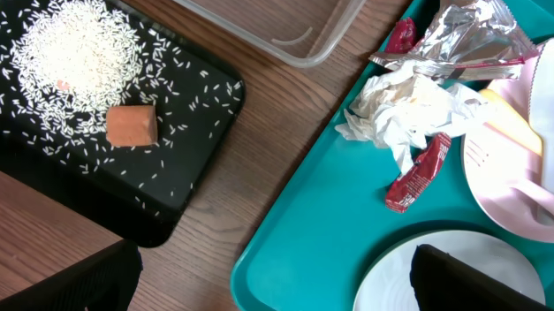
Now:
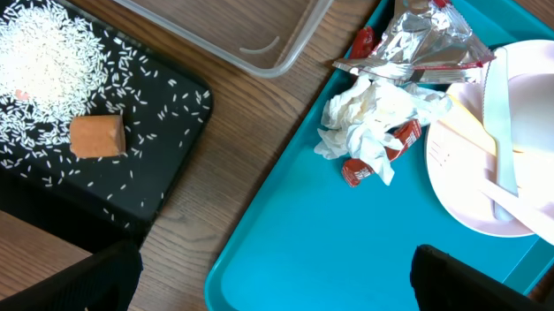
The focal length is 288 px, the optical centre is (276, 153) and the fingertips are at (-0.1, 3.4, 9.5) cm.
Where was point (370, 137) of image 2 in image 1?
[398, 123]
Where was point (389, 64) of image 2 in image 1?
[428, 61]
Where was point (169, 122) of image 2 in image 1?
[200, 113]
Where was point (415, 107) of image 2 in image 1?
[451, 110]
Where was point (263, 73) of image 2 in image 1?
[297, 62]
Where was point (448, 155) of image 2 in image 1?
[487, 154]
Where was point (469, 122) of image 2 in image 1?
[513, 119]
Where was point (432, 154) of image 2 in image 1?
[469, 153]
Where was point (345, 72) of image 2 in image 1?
[380, 66]
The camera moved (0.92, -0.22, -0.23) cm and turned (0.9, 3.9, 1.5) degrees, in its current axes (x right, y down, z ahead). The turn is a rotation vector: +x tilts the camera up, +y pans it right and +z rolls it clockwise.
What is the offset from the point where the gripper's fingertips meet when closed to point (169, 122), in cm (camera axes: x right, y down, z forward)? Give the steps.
Match in image 1: (200, 113)
Lens distortion: small
Corrected for the turn = (200, 113) rotated by (-0.9, -3.9, -1.5) degrees = (178, 119)
Shift in x = 178 - 169 = 9 px, too small to triangulate
Depth ~ 27.5 cm
Right of the camera = (x - centre x) * depth / focal length = (169 - 276) * 27.5 / 288 = -10.2 cm
Down from the camera = (y - centre y) * depth / focal length = (122 - 153) * 27.5 / 288 = -3.0 cm
From the fingertips = (right, down, depth) - fingertips = (-10.2, -3.0, 27.5) - (-0.1, 3.4, 9.5) = (-10.1, -6.4, 18.0) cm
Between the fingers? no
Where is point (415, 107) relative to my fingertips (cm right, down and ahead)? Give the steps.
Match in image 1: (451, 110)
Lens distortion: small
Corrected for the turn = (451, 110) rotated by (-0.9, -3.9, -1.5) degrees = (424, 112)
Shift in x = 424 - 415 = 9 px, too small to triangulate
Depth ~ 22.4 cm
Right of the camera = (x - centre x) * depth / focal length = (415 - 276) * 22.4 / 288 = 10.8 cm
Down from the camera = (y - centre y) * depth / focal length = (107 - 153) * 22.4 / 288 = -3.6 cm
From the fingertips = (right, down, depth) - fingertips = (10.8, -3.6, 22.4) - (-0.1, 3.4, 9.5) = (10.9, -7.0, 12.9) cm
Between the fingers? no
